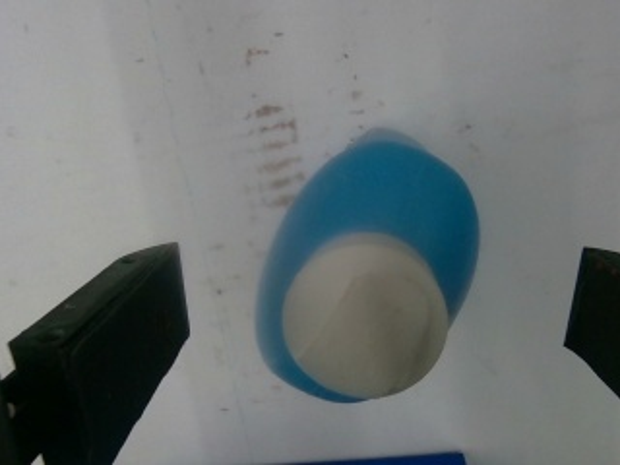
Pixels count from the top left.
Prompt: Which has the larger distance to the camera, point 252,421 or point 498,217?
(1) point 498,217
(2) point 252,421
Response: 2

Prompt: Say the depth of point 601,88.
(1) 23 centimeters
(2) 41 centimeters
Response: 1

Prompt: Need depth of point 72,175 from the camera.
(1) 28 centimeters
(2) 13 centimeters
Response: 1

